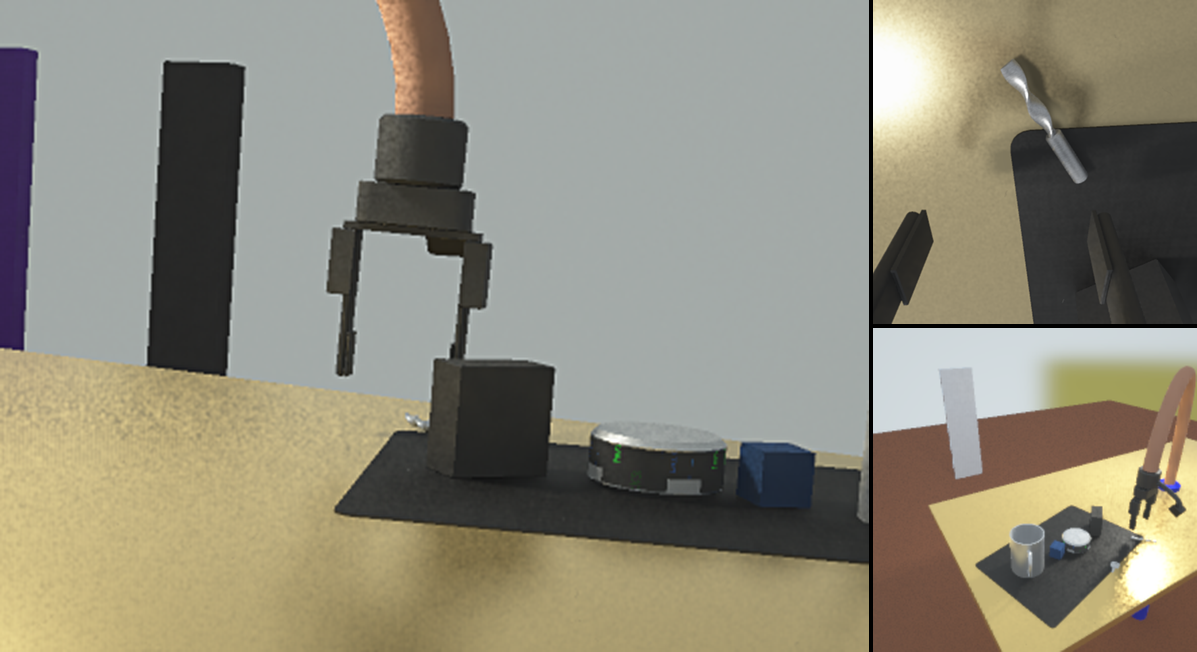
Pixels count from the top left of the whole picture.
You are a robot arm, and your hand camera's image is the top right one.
Is it pixel 898,95 or pixel 1155,288 that's farther from the camera? Pixel 1155,288
Is it pixel 1196,44 or pixel 874,204 that's farther from the camera? Pixel 874,204
Is it pixel 955,49 or pixel 1009,153 that's farther from the camera? Pixel 1009,153
Tell me how far into the scene pixel 992,51 sits, measured from the camera. About 129 millimeters
How far is it from pixel 1009,153 over to pixel 1196,44? About 104 millimeters
Tell me how far it is between pixel 992,51 and pixel 874,204. About 123 millimeters
Next, the distance between pixel 898,95 and pixel 1155,288. About 192 millimeters
